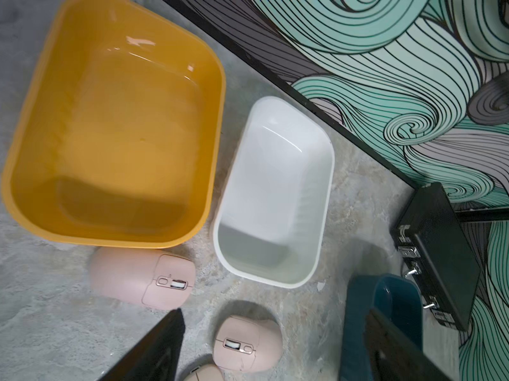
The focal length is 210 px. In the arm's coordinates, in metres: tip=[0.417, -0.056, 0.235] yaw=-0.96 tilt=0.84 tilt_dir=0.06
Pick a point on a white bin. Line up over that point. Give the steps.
White bin: pixel (268, 229)
Going straight down, the gripper lands at: (192, 271)
Offset right in the image: about 0.119 m
Offset up in the image: about 0.053 m
Image right, in the arm's axes = (cos(yaw), sin(yaw)) = (cos(-0.96), sin(-0.96)) = (0.574, -0.819)
Image up, in the arm's axes = (-sin(yaw), cos(yaw)) = (0.819, 0.574)
Move = offset right * image right + offset up * image up = 0.119 * (0.574, -0.819) + 0.053 * (0.819, 0.574) = (0.112, -0.067) m
Target = tip + move = (0.417, -0.056) + (0.112, -0.067) = (0.529, -0.123) m
Length of the move = sqrt(0.112^2 + (-0.067)^2) = 0.131 m
Lined up before moving (within 0.02 m)? 0.131 >= 0.02, so no
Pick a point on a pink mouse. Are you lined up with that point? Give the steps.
Pink mouse: pixel (248, 340)
Going straight down, the gripper lands at: (192, 271)
Offset right in the image: about 0.074 m
Offset up in the image: about -0.084 m
Image right, in the arm's axes = (cos(yaw), sin(yaw)) = (cos(-0.96), sin(-0.96)) = (0.574, -0.819)
Image up, in the arm's axes = (-sin(yaw), cos(yaw)) = (0.819, 0.574)
Move = offset right * image right + offset up * image up = 0.074 * (0.574, -0.819) + (-0.084) * (0.819, 0.574) = (-0.026, -0.109) m
Target = tip + move = (0.417, -0.056) + (-0.026, -0.109) = (0.391, -0.165) m
Length of the move = sqrt((-0.026)^2 + (-0.109)^2) = 0.112 m
Lined up (within 0.02 m)? 0.112 >= 0.02, so no
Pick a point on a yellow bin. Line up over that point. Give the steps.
Yellow bin: pixel (110, 165)
Going straight down, the gripper lands at: (192, 271)
Offset right in the image: about -0.099 m
Offset up in the image: about 0.117 m
Image right, in the arm's axes = (cos(yaw), sin(yaw)) = (cos(-0.96), sin(-0.96)) = (0.574, -0.819)
Image up, in the arm's axes = (-sin(yaw), cos(yaw)) = (0.819, 0.574)
Move = offset right * image right + offset up * image up = -0.099 * (0.574, -0.819) + 0.117 * (0.819, 0.574) = (0.039, 0.148) m
Target = tip + move = (0.417, -0.056) + (0.039, 0.148) = (0.456, 0.092) m
Length of the move = sqrt(0.039^2 + 0.148^2) = 0.153 m
Lined up before moving (within 0.02 m)? 0.153 >= 0.02, so no
